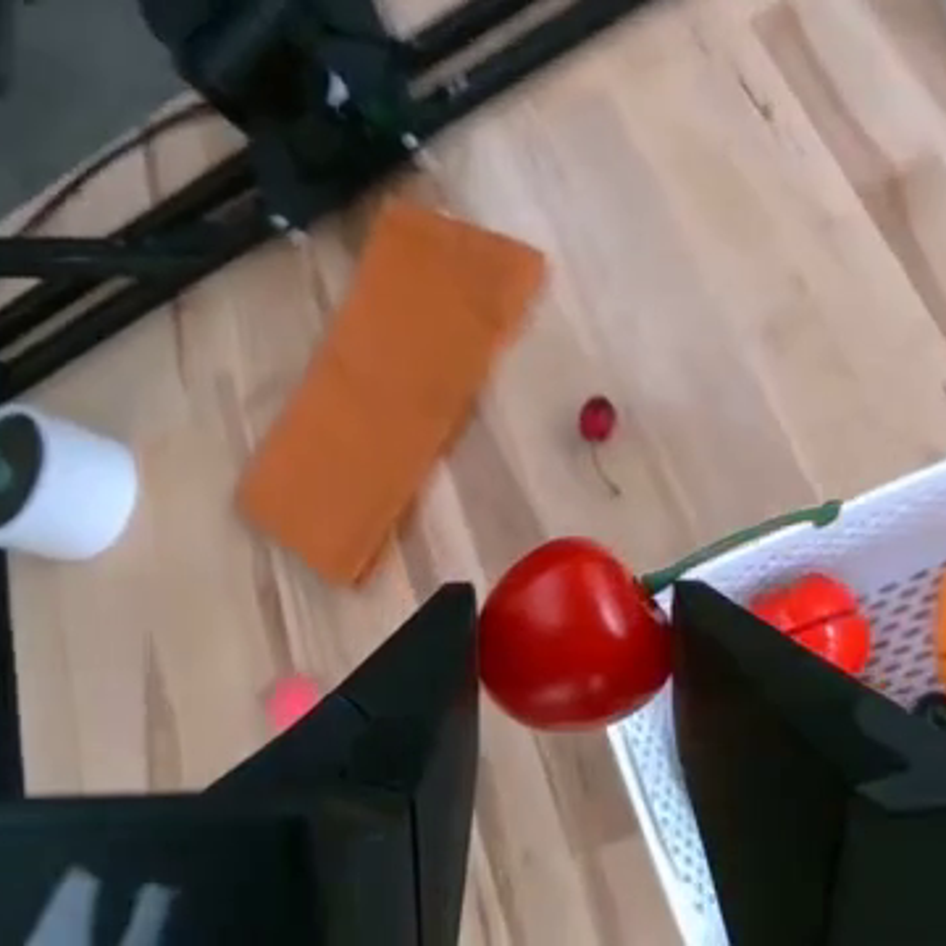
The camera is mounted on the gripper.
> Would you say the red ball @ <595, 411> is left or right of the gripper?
I'm going with right.
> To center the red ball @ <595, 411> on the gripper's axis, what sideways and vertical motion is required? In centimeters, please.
Go 3.8 centimeters to the right and 7.3 centimeters down.
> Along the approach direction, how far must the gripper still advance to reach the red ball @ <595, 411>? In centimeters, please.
Approximately 34.7 centimeters.
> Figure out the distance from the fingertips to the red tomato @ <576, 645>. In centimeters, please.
About 1.2 centimeters.
